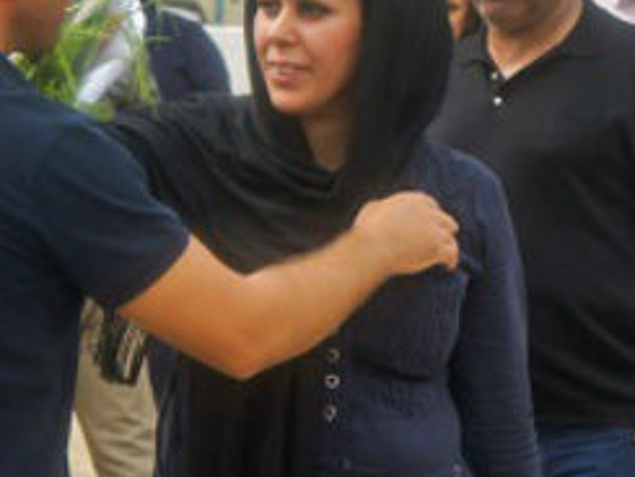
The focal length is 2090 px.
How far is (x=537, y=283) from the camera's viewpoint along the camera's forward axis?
4078 mm

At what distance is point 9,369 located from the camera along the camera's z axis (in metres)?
2.52

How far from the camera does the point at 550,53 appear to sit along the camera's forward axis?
13.5 feet

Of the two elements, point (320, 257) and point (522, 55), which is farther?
point (522, 55)

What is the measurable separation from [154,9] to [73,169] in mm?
2949

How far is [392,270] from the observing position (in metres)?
2.76

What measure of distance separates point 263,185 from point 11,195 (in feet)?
2.00

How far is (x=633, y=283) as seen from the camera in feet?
13.5

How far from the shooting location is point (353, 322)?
2958 millimetres

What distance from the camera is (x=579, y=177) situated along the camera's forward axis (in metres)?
4.04

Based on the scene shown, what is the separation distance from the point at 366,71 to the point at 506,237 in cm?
35

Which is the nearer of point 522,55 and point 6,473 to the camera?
point 6,473

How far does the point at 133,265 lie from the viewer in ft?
8.20

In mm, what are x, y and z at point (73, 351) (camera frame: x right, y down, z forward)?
(-308, 143, 2646)

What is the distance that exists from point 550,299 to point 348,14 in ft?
4.15

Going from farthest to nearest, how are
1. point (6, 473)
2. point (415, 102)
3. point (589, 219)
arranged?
point (589, 219), point (415, 102), point (6, 473)

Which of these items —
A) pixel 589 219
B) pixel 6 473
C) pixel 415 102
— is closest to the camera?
pixel 6 473

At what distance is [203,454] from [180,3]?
2069 centimetres

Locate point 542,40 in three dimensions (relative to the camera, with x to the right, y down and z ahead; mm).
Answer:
(444, -391, 4166)

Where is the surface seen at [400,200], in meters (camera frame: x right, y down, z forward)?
(0.11, -0.05, 2.83)

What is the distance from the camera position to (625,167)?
4056 millimetres

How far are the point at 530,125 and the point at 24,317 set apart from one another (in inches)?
69.4
